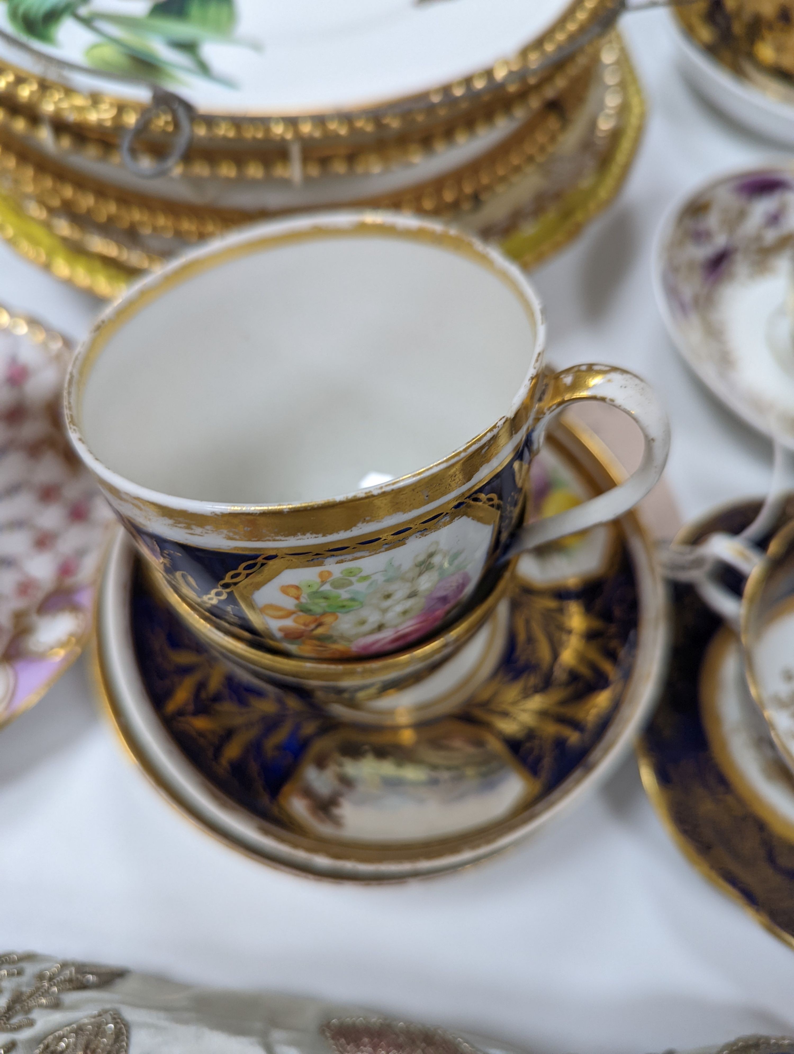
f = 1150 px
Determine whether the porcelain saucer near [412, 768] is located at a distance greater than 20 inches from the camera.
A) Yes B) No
B

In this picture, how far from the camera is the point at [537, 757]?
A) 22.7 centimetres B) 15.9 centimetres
A

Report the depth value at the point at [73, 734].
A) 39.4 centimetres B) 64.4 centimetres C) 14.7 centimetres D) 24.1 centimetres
D

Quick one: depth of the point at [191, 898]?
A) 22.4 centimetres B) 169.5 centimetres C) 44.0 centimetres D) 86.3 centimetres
A

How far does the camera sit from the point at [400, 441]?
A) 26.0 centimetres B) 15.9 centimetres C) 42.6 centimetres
A

